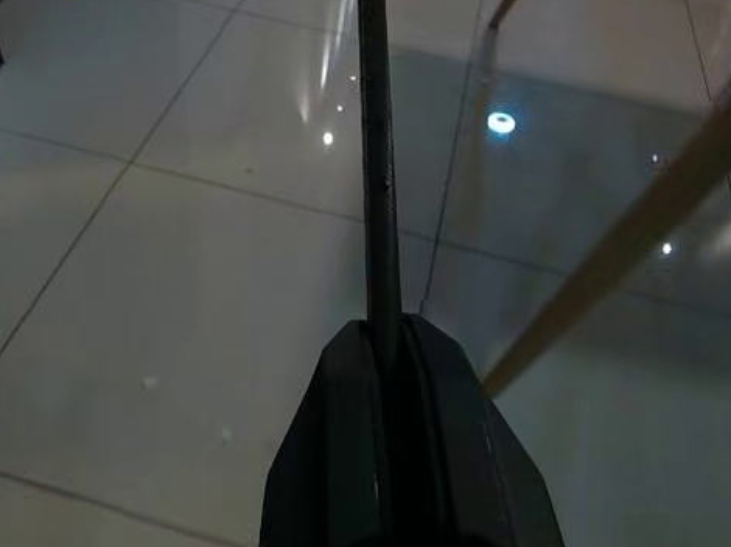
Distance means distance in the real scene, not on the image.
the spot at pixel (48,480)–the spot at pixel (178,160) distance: 52 centimetres
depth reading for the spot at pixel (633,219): 58 centimetres
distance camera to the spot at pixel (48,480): 69 centimetres
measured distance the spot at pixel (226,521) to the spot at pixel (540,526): 69 centimetres
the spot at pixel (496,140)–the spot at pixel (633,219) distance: 60 centimetres
